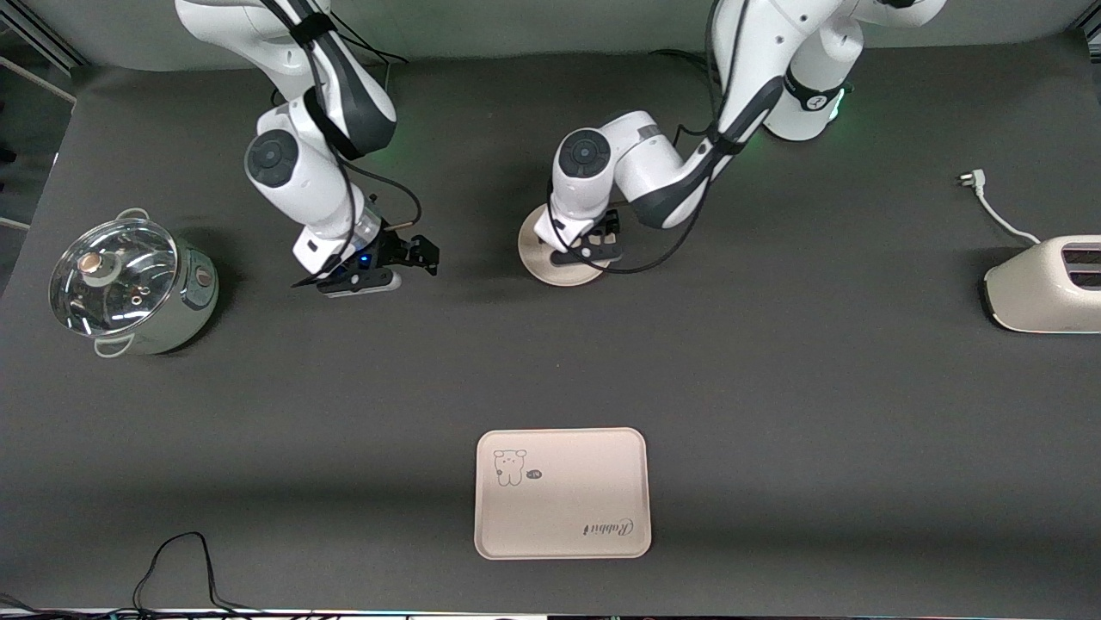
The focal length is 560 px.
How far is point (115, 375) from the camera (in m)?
1.11
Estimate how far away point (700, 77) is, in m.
1.30
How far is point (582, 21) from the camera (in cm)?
125.7
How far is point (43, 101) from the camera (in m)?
2.38
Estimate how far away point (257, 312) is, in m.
1.14
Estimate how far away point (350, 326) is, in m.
1.12
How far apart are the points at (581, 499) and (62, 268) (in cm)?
105.5
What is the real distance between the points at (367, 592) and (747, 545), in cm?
64.9
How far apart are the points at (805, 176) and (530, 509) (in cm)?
88.3
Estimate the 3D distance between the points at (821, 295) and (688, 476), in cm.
44.3
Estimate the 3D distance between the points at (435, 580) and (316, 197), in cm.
66.4
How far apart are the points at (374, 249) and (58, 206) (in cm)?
98.0
